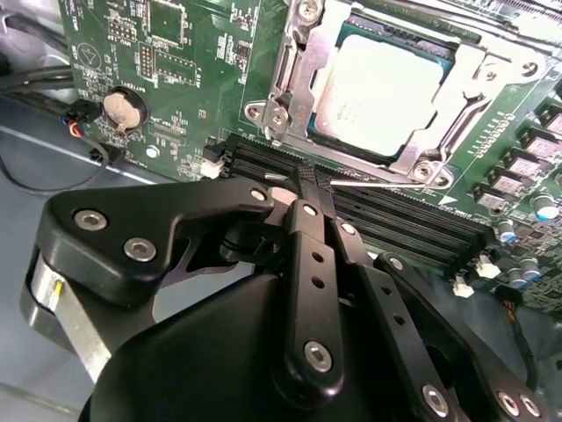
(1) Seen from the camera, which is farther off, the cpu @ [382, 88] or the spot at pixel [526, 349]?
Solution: I'd go with the spot at pixel [526, 349].
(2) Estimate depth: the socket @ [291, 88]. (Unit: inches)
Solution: It's 5.7in away.
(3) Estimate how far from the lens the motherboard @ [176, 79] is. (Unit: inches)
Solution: 6.4in from the camera.
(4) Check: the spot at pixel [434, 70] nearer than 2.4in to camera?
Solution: No.
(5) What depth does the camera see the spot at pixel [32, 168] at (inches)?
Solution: 7.6in, roughly.
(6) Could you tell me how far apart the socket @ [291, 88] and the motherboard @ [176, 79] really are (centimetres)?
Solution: Somewhere around 5.7cm.
